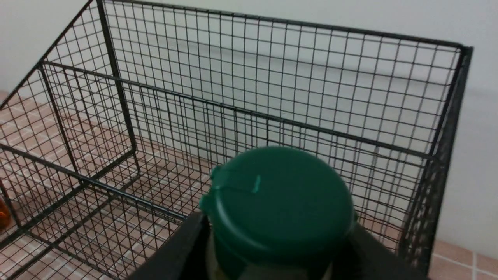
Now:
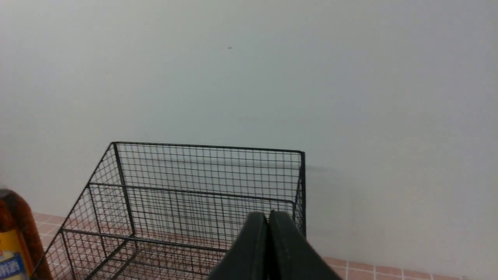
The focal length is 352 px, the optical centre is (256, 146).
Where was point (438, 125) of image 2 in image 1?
out of view
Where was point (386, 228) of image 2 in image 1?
out of view
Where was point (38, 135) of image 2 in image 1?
out of view
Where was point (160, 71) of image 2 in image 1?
out of view
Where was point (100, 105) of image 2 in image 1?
out of view
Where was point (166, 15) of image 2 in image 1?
out of view
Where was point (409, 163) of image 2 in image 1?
out of view
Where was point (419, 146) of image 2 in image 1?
out of view
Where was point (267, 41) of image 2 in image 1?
out of view
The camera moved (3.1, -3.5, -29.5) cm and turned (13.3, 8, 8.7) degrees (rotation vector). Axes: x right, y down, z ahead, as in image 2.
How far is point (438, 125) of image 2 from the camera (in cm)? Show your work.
Match in image 1: out of view, so can't triangulate
Depth ≈ 56.0 cm
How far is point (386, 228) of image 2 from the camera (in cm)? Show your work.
Match in image 1: out of view, so can't triangulate
Depth ≈ 65.5 cm
